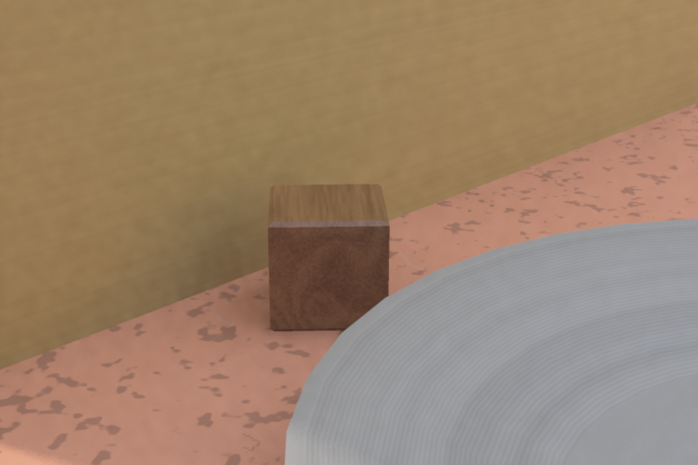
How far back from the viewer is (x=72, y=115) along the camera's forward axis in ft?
0.87

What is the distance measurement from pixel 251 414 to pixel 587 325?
0.08 m

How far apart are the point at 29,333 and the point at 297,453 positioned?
104mm

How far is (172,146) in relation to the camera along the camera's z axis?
28.8 centimetres

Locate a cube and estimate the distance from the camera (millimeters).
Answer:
[326,255], 279 millimeters

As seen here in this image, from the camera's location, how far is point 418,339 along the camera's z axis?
0.795 feet

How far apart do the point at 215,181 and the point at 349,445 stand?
118 millimetres

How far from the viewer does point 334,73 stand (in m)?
0.33

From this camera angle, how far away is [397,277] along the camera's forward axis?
0.32 meters

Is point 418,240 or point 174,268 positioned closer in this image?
point 174,268

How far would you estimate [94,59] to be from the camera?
0.27 meters

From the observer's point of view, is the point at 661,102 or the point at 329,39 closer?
the point at 329,39

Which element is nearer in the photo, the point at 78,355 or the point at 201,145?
the point at 78,355

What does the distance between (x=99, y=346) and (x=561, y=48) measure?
0.21 m

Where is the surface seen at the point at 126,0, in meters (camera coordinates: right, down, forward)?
(-0.052, -0.055, 0.267)

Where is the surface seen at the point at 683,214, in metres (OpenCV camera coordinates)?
(0.108, -0.006, 0.367)

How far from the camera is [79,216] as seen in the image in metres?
0.27

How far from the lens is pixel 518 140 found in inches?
15.88
